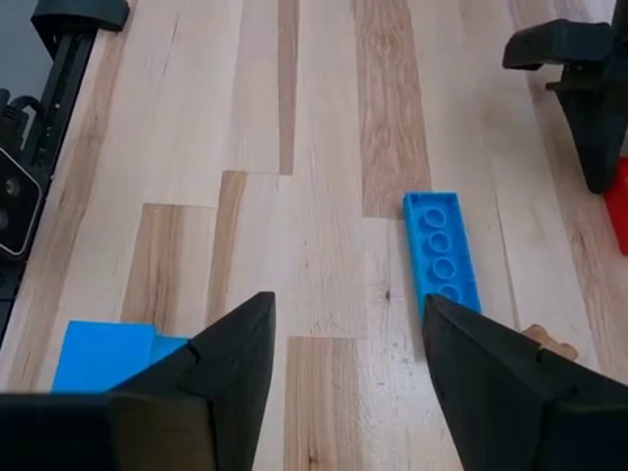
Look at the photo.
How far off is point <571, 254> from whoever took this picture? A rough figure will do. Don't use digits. Two hundred sixty-eight millimetres.
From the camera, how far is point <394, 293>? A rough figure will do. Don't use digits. Two hundred forty-four millimetres.
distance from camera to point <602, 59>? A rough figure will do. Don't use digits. Two hundred thirty-one millimetres.
